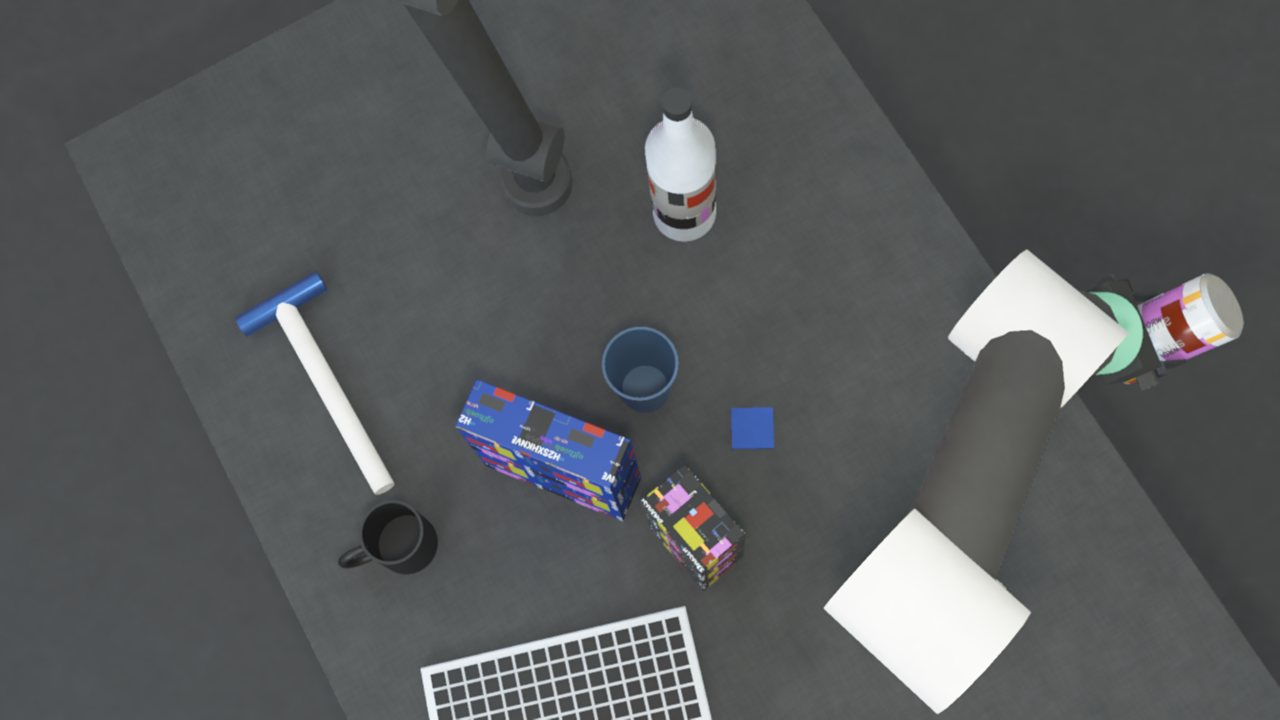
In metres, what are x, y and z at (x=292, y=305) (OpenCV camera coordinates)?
(-0.414, -0.065, 1.703)

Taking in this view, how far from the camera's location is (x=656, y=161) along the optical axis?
1.53 m

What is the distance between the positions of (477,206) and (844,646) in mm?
679

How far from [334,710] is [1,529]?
0.65m

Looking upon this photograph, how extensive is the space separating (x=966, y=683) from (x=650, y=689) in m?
0.64

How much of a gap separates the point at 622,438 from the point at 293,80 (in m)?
0.70

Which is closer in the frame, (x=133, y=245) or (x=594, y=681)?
(x=594, y=681)

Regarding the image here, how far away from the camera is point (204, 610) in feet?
7.69

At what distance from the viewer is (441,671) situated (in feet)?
5.19

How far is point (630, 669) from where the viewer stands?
1568 millimetres

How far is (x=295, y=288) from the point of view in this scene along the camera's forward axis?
170.1 centimetres

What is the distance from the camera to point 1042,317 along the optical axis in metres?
1.16

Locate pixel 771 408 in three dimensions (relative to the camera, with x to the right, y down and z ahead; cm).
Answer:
(15.2, 5.6, 165.3)

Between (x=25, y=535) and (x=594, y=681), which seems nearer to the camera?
(x=594, y=681)

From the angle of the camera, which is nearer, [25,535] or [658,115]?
[658,115]

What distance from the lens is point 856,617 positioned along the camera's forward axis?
100.9 cm

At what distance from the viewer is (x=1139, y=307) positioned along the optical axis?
1369 millimetres
